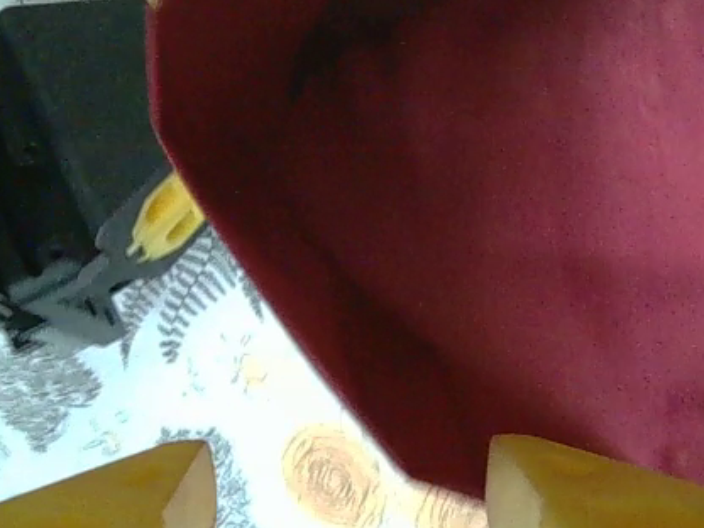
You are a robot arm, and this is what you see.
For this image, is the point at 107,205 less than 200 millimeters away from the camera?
Yes
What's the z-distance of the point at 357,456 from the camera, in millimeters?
204 millimeters or so.
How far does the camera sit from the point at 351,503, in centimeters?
Looks like 21.0 centimeters.
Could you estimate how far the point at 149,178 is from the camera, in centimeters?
The camera is 13.6 centimeters from the point at 149,178.
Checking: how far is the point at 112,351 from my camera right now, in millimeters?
It's roughly 246 millimeters from the lens.
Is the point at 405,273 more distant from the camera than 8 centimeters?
Yes
